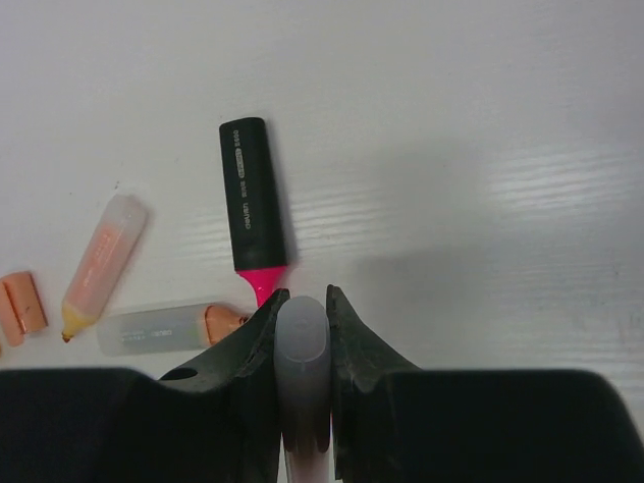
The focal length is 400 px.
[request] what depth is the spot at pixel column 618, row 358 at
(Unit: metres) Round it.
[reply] That's 0.16 metres.
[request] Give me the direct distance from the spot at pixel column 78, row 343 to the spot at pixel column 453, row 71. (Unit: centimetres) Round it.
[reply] roughly 26 centimetres
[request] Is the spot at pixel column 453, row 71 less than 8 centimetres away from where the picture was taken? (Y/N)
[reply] N.
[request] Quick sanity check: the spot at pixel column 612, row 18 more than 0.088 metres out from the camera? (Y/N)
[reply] Y.
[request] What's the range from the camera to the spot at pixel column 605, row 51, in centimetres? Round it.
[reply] Close to 15 centimetres.
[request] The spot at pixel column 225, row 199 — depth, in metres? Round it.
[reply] 0.21 metres or so.
